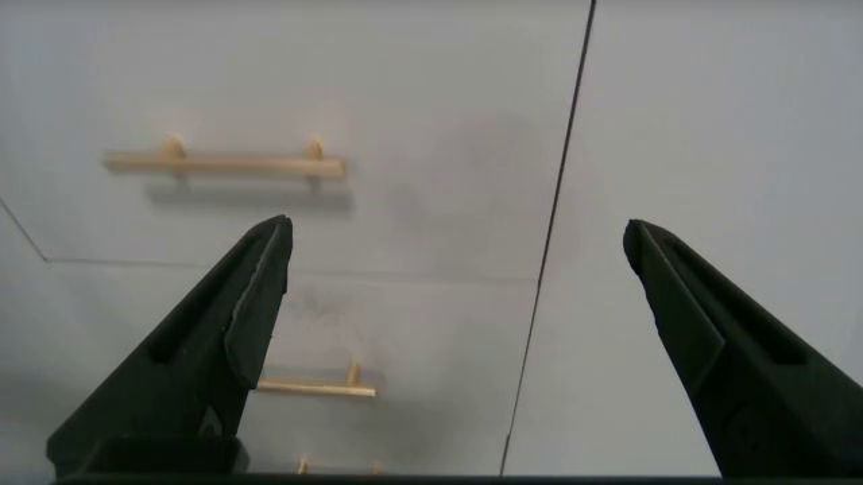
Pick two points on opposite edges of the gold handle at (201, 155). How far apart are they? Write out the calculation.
Physical span: about 15.6 cm
Opposite edges: (107, 153), (341, 159)
Span in pixels = sqrt((341 - 107)^2 + (159 - 153)^2) = 234 px
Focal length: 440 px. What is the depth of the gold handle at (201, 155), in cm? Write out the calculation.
Depth = focal length * physical span / span in pixels = 440 * 15.6 / 234 = 29.3 cm
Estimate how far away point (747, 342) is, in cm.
8.3
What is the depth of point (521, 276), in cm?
36.0
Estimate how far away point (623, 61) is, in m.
0.246
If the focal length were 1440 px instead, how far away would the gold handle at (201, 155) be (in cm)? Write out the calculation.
Depth = focal length * physical span / span in pixels = 1440 * 15.6 / 234 = 96.0 cm
